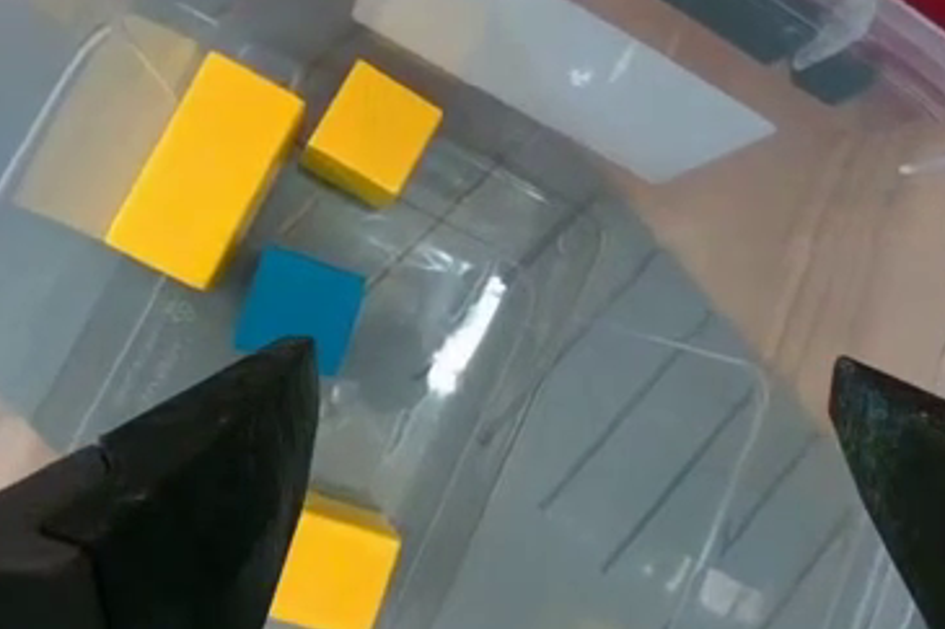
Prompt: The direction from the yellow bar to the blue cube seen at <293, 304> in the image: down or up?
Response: down

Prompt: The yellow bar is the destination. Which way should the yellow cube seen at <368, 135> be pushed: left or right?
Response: left

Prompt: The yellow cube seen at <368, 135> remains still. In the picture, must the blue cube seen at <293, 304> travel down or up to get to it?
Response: up

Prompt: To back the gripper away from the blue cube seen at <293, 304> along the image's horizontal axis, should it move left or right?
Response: right

